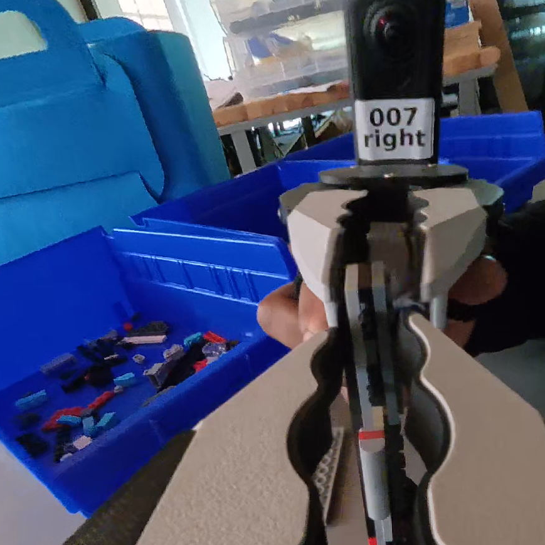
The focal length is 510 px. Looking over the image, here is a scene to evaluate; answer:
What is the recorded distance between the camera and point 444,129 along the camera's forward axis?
722mm

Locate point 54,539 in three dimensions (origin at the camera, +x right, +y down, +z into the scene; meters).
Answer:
(-0.130, 0.162, 0.307)

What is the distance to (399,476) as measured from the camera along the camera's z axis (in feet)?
0.43

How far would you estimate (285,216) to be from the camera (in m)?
0.21

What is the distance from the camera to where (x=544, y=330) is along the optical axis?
32.7cm

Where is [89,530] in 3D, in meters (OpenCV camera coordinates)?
(-0.027, 0.039, 0.075)

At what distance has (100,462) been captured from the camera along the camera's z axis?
0.29 meters

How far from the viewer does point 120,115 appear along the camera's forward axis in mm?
623

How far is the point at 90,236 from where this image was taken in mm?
583

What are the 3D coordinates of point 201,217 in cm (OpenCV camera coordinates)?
(-7.7, -5.8, 65.5)

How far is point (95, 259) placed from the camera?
0.59 metres

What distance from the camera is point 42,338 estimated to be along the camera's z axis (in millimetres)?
550
